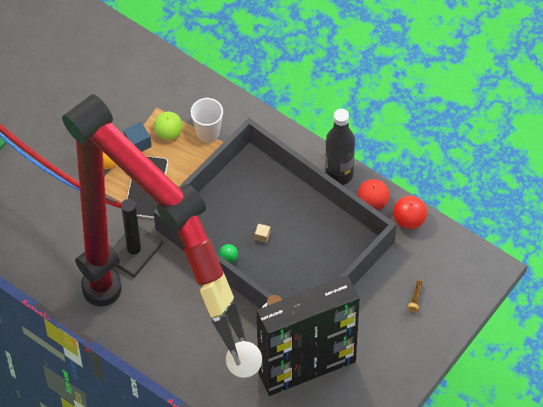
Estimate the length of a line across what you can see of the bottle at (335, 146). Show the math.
Physical span: about 5.8 cm
Opposite edges: (325, 146), (353, 147)
Span in the image = sqrt((353 - 325)^2 + (147 - 146)^2) = 28 px
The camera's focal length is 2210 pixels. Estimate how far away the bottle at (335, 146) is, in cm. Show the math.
Distance from the camera = focal length * physical span / span in the image = 2210 * 5.8 / 28 = 457.8 cm
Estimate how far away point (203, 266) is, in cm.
401.7
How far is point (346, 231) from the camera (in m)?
4.607
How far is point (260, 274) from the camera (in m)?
4.558
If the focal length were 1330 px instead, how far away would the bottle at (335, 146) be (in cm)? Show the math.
Distance from the camera = focal length * physical span / span in the image = 1330 * 5.8 / 28 = 275.5 cm
